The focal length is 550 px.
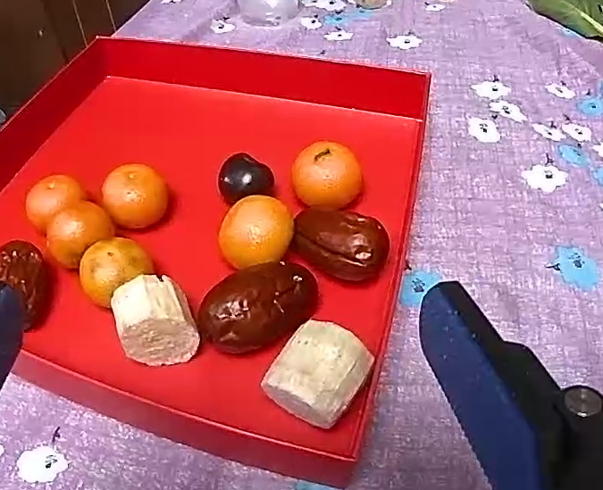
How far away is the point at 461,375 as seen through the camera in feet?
0.33

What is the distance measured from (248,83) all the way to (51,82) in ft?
0.43

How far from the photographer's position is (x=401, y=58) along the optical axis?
0.39 m

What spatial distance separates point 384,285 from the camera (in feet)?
0.82

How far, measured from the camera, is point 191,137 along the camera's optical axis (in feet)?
1.07

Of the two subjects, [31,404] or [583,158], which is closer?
[31,404]

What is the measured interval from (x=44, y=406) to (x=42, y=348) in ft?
0.09

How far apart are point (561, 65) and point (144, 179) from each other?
1.010 ft

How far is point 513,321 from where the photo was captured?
0.23 meters

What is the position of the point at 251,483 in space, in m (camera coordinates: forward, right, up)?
(0.195, -0.016, -0.092)

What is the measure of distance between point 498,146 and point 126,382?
24.4 cm

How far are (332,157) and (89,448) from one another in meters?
0.17

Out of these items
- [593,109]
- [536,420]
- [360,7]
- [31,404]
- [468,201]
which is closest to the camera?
[536,420]

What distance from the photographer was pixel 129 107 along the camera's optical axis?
34.6 centimetres

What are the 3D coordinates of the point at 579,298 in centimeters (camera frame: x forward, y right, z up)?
(24.0, 13.3, -3.1)

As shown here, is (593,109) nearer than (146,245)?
No

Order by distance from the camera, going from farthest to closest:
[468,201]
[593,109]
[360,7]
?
[360,7] → [593,109] → [468,201]

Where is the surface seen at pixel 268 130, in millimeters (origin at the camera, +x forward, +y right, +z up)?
(329, -20, 69)

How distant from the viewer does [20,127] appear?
0.968ft

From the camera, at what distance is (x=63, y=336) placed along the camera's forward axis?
231 millimetres

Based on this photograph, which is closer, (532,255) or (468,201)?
(532,255)

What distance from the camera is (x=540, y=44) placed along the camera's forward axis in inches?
15.23
